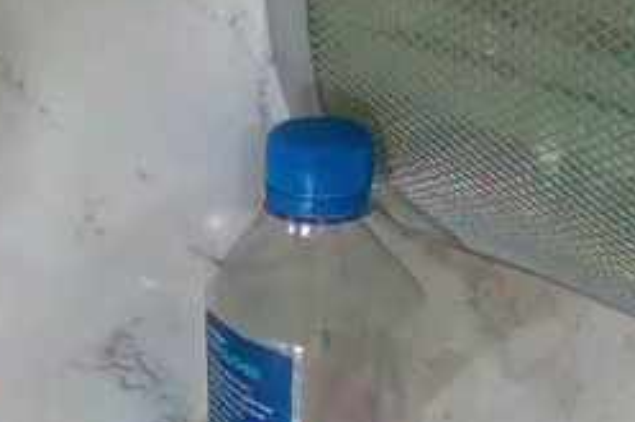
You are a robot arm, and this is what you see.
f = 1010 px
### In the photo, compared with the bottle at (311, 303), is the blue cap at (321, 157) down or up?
up

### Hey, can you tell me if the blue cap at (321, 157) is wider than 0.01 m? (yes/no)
yes

